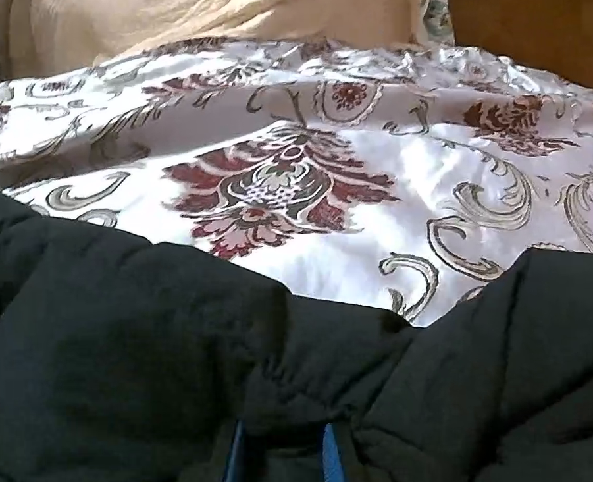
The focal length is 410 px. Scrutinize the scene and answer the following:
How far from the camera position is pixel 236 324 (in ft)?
0.386

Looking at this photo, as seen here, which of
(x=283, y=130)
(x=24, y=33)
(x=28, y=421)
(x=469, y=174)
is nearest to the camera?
(x=28, y=421)

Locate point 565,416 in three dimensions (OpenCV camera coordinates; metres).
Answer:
(0.074, 0.042, 0.084)

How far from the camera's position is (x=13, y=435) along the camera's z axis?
0.080 metres

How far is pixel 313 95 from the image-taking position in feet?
1.207

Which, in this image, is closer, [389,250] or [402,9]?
[389,250]

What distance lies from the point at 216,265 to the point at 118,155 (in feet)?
0.702

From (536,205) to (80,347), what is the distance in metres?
0.288

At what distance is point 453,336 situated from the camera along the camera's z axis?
0.114 metres

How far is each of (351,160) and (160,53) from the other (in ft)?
1.543

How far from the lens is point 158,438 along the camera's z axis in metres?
0.090

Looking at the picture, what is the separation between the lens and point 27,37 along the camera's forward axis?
0.856 meters

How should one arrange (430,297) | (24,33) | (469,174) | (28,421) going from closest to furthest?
(28,421) → (430,297) → (469,174) → (24,33)

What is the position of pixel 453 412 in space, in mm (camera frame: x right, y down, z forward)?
(43, 43, 95)

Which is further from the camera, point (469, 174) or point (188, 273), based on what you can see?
point (469, 174)

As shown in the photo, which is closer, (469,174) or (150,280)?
(150,280)

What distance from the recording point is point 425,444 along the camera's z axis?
0.301 ft

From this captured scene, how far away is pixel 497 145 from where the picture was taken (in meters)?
0.348

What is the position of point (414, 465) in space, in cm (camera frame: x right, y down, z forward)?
(3.1, 5.4, 8.7)

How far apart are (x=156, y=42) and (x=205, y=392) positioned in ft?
2.650

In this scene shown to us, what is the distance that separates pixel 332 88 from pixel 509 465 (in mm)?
354

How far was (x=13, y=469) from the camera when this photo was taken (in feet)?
0.243

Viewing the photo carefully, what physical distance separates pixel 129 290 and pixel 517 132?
0.434m
